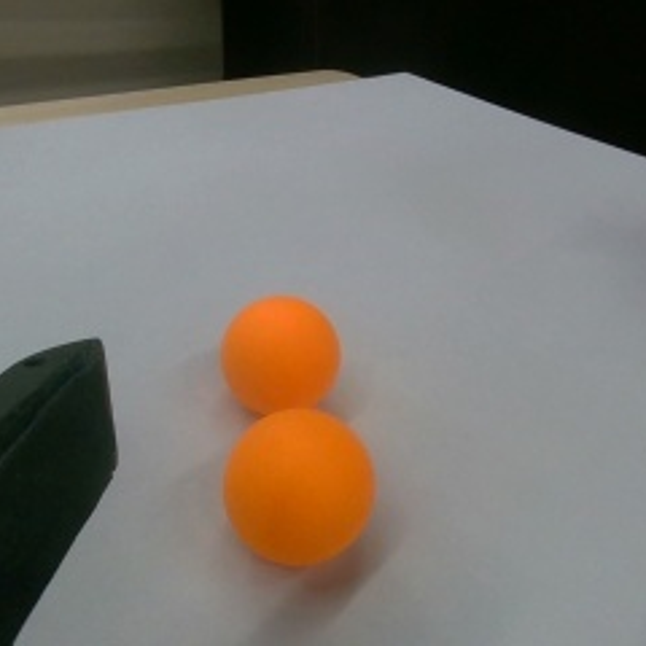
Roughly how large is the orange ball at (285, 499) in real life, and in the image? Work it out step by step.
Actual span: about 3.7 cm
Edges: (244, 541), (351, 434)
Span in the image = sqrt((351 - 244)^2 + (541 - 434)^2) = 151 px
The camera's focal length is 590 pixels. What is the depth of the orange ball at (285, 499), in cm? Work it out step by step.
Distance from the camera = focal length * actual span / span in the image = 590 * 3.7 / 151 = 14.5 cm
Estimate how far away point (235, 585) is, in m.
0.154
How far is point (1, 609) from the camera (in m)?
0.063
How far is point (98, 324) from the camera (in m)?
0.230
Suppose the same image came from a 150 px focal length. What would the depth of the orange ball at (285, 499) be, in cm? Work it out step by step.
Distance from the camera = focal length * actual span / span in the image = 150 * 3.7 / 151 = 3.7 cm
